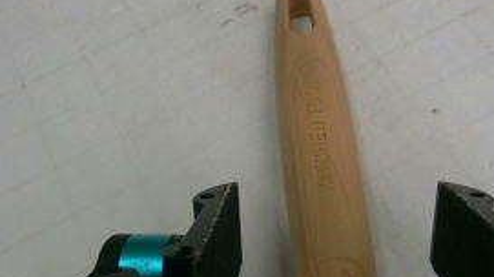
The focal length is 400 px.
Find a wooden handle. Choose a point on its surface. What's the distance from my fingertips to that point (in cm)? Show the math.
Where the fingertips would meet: at (328, 228), depth ≈ 11.2 cm
Wooden handle: at (319, 155), depth ≈ 12.3 cm
Forward = object depth − fingertip depth = 12.3 − 11.2 = 1.1 cm
Right of the fingertips ≈ -0.2 cm
Down from the fingertips ≈ -2.2 cm
Straight-line distance = √(forward² + right² + down²) = √(1.1² + (-0.2)² + (-2.2)²) = 2.5 cm
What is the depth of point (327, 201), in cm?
11.7
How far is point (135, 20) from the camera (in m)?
0.155
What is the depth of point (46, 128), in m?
0.142
